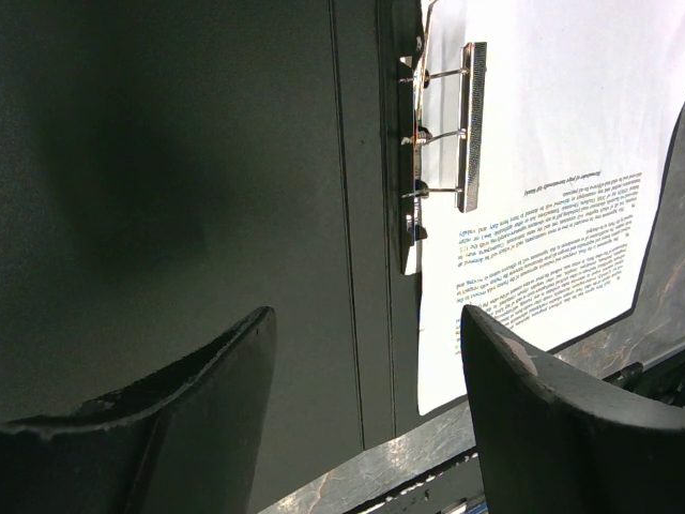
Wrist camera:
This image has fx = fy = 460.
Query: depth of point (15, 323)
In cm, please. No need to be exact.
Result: 15
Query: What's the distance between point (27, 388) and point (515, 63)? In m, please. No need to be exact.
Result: 0.24
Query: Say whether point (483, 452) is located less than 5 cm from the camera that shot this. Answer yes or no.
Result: no
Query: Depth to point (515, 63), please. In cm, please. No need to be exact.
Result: 21
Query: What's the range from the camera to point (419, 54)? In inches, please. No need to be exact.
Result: 7
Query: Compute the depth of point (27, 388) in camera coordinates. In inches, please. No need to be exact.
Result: 6
